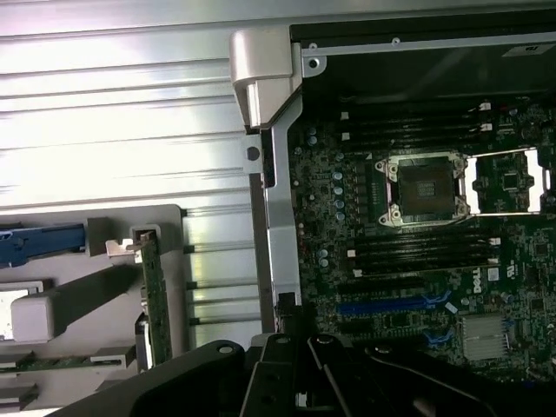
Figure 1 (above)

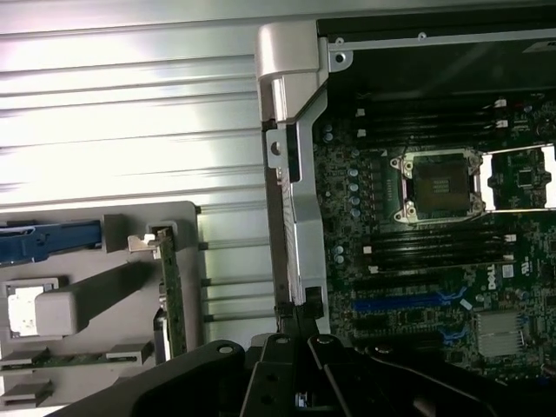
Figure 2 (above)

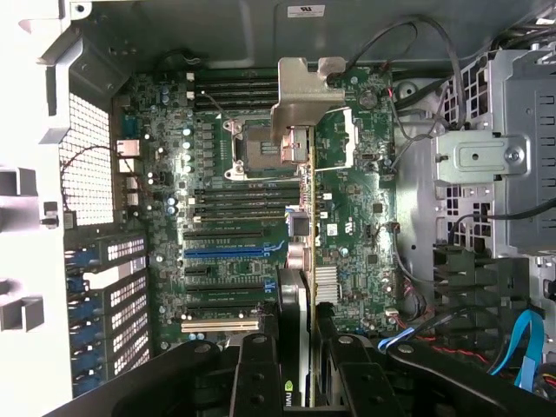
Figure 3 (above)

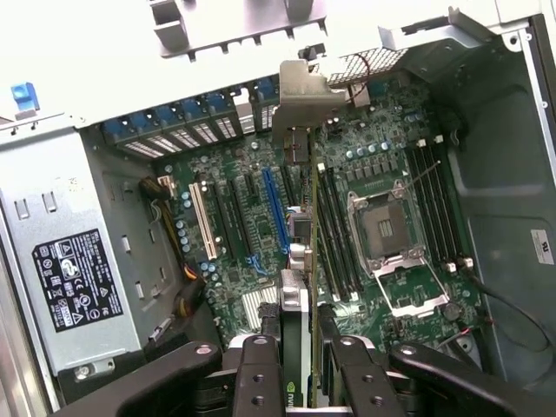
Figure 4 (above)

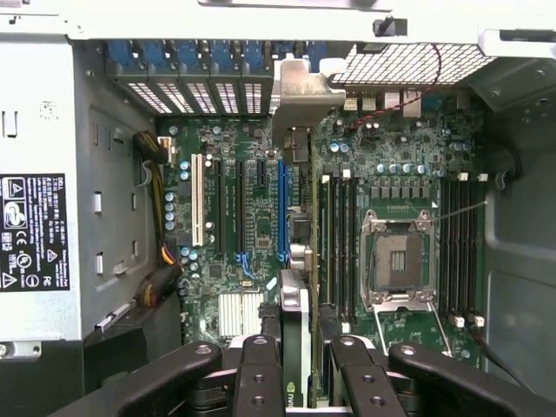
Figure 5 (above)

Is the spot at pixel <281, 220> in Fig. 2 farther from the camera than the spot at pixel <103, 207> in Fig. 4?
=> yes
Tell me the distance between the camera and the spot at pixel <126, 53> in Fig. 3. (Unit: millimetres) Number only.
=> 325
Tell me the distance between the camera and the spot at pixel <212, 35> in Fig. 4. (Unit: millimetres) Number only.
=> 399
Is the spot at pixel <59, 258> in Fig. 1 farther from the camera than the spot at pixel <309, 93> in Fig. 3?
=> yes
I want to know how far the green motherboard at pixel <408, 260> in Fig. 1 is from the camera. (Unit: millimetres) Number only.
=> 353
